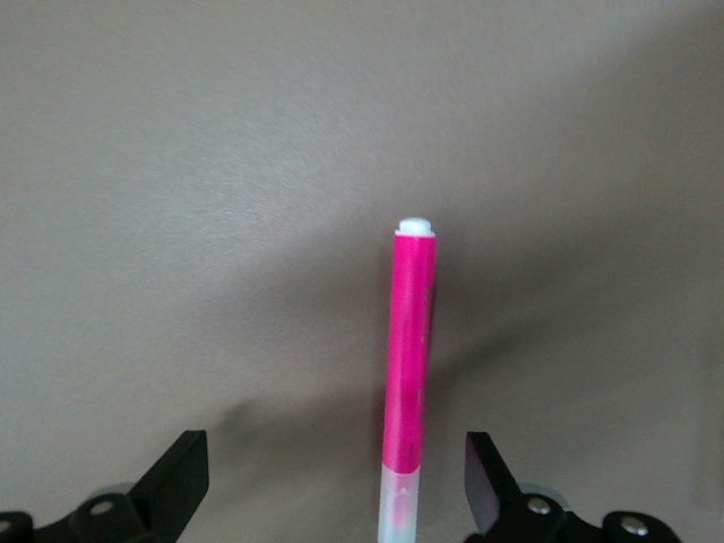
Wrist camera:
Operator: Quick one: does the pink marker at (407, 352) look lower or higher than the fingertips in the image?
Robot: higher
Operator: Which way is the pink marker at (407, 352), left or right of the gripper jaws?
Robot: right
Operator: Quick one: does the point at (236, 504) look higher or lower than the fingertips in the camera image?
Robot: lower
